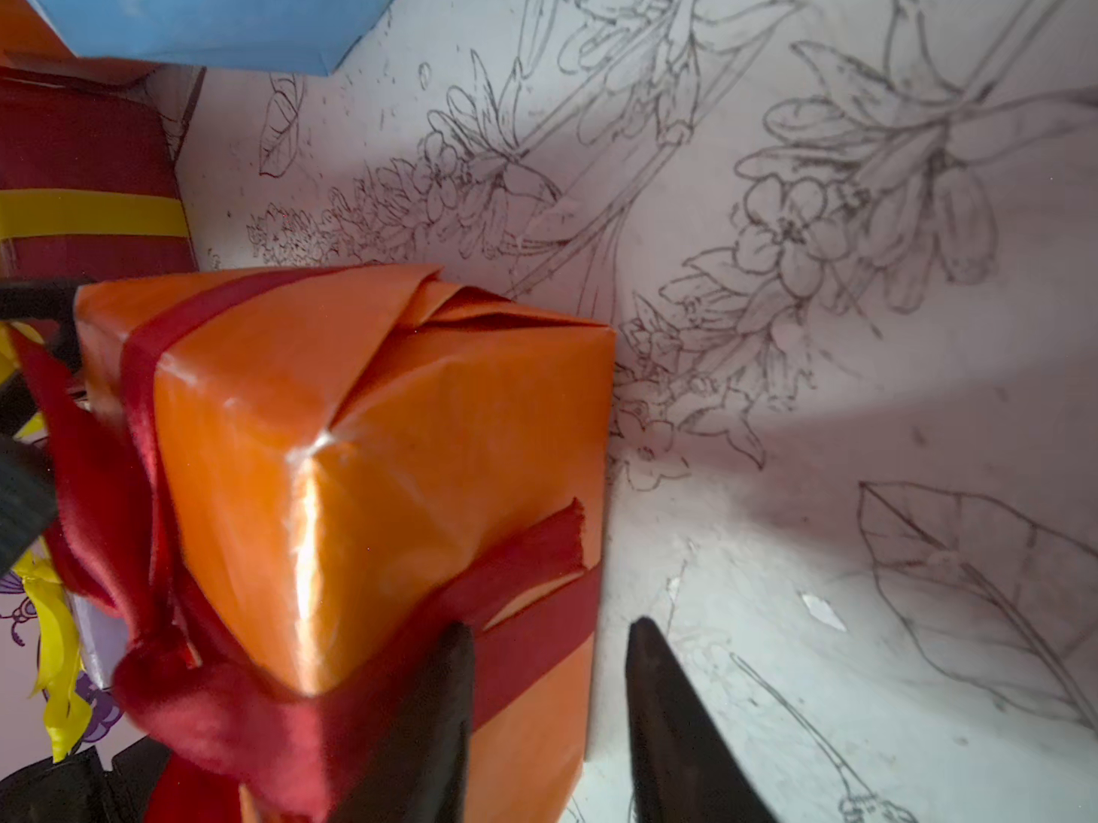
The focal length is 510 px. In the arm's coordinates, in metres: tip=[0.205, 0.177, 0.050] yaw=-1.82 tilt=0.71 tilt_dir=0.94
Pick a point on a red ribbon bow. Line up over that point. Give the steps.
Red ribbon bow: at (525, 546)
Going straight down, the gripper lands at: (659, 544)
Gap right in the image ≈ -0.011 m
Gap up in the image ≈ 0.013 m
Image right, in the arm's axes = (cos(yaw), sin(yaw)) = (cos(-1.82), sin(-1.82)) = (-0.247, -0.969)
Image up, in the arm's axes = (-sin(yaw), cos(yaw)) = (0.969, -0.247)
Move = gap right × image right + gap up × image up = -0.011 × (-0.247, -0.969) + 0.013 × (0.969, -0.247) = (0.015, 0.007) m
New position = tip + move = (0.205, 0.177) + (0.015, 0.007) = (0.220, 0.184) m
Length of the move = √(0.015² + 0.007²) = 0.017 m
Lined up already (within 0.02 m)? 0.017 < 0.02, so yes
